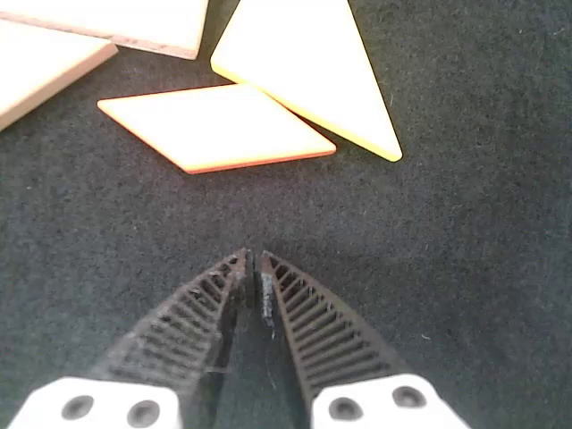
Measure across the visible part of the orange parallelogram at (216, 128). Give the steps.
Actual size ≈ 2.6 cm
Endpoints: (212, 86), (221, 169)
Size in the image = √((221 - 212)² + (169 - 86)²) = 83 px
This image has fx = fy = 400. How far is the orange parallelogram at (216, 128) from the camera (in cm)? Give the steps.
Distance from the camera = focal length × actual size / size in the image = 400 × 2.6 / 83 = 12.5 cm
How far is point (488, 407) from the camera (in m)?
0.14
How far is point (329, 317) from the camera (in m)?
0.10
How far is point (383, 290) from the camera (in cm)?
13.5
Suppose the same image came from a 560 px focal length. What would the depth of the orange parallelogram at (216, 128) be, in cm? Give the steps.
Distance from the camera = focal length × actual size / size in the image = 560 × 2.6 / 83 = 17.5 cm
